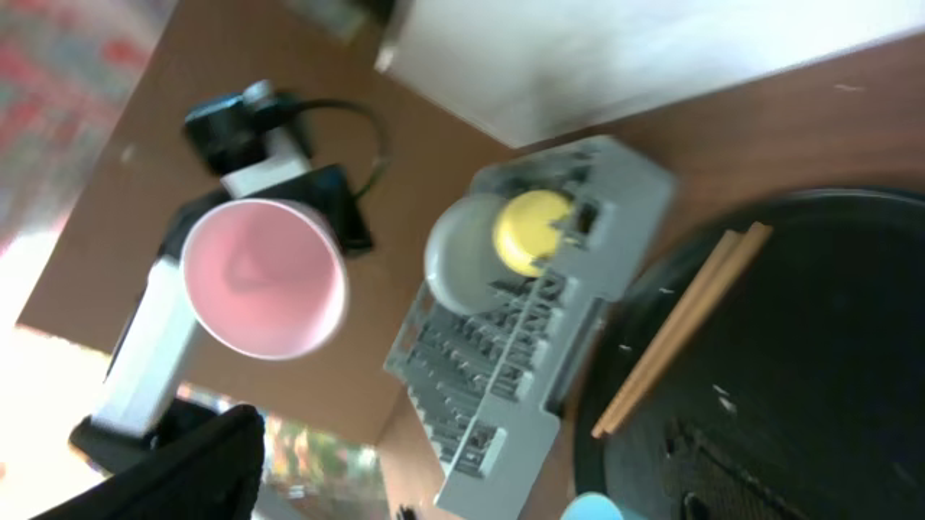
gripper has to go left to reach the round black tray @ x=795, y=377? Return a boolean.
False
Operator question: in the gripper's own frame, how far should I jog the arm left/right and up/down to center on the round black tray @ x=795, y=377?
It's 9.4 inches right and 5.6 inches down.
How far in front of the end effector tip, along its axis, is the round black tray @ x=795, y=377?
The round black tray @ x=795, y=377 is 7.7 inches ahead.
